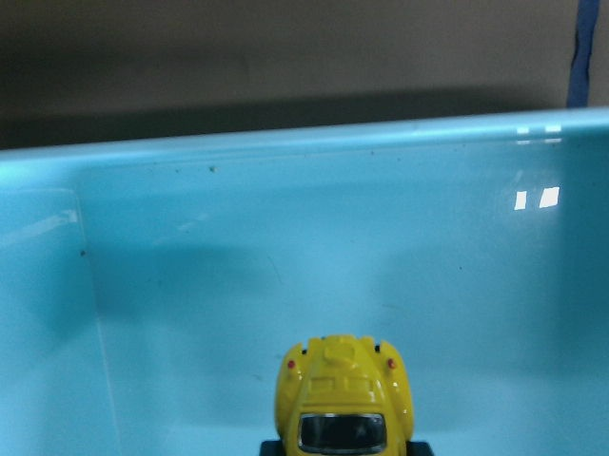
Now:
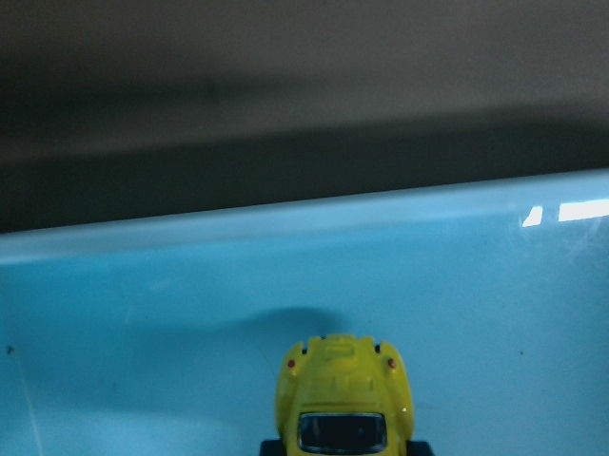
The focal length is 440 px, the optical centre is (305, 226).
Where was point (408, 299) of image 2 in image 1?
[367, 218]
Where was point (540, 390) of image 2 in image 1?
[471, 296]
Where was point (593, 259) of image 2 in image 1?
[515, 189]
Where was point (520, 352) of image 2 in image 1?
[456, 264]
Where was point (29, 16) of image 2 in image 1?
out of view
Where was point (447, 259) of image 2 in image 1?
[399, 185]
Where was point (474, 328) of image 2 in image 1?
[419, 242]
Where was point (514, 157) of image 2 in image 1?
[454, 103]
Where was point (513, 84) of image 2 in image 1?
[455, 43]
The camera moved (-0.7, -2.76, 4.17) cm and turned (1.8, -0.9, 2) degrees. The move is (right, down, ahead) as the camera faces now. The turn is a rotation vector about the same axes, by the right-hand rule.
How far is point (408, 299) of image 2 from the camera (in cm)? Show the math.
Same point in image 1: (367, 218)
Lens distortion: small
Without the rotation = (367, 218) rotated by (-1.8, 0.9, -2) degrees = (374, 230)
Shift in y = 230 − 299 = -69 px
Pixels from centre = 230 − 226 = 4 px
Depth = (focal length × move down − pixels from centre × move ahead) / shift = (440 × (-2.76) − 4 × 4.17) / (-69) = (-1214.4 − 16.68) / (-69) = -1231.08 / (-69) = 17.8 cm
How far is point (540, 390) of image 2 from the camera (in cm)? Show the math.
Same point in image 1: (471, 296)
Lens distortion: small
Without the rotation = (471, 296) rotated by (-1.8, 0.9, -2) degrees = (482, 305)
Shift in y = 305 − 390 = -85 px
Pixels from centre = 305 − 226 = 79 px
Depth = (focal length × move down − pixels from centre × move ahead) / shift = (440 × (-2.76) − 79 × 4.17) / (-85) = (-1214.4 − 329.43) / (-85) = -1543.83 / (-85) = 18.2 cm
